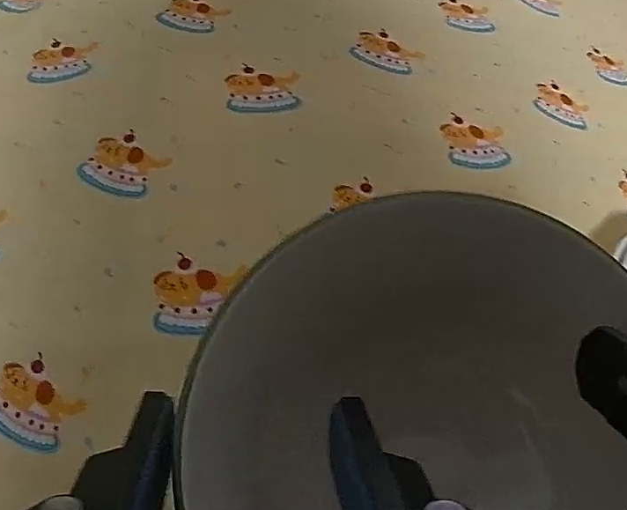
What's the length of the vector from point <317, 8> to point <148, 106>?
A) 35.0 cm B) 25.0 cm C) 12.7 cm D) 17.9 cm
C)
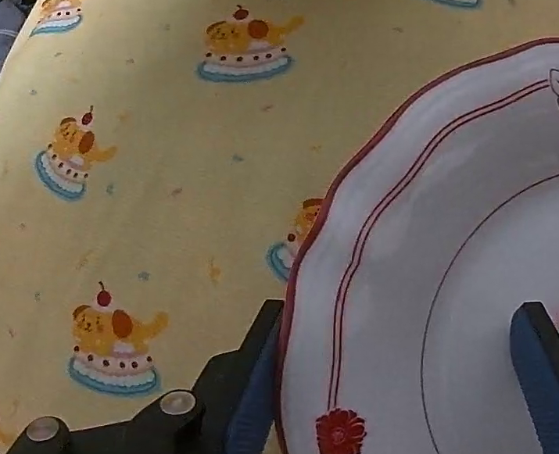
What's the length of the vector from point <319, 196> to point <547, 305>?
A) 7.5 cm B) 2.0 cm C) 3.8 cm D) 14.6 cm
A)
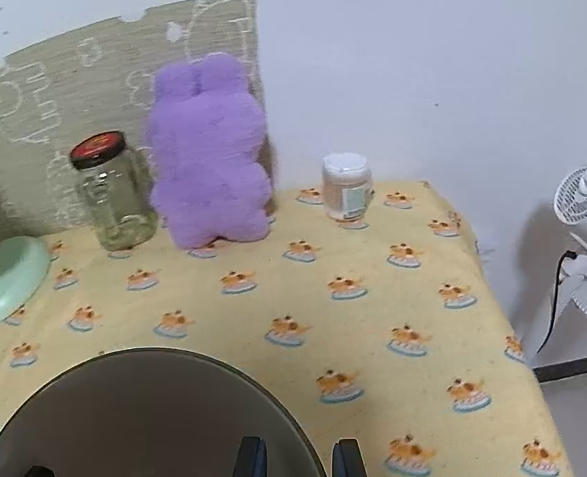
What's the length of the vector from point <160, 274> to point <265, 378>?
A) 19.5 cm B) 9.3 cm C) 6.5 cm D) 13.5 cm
A)
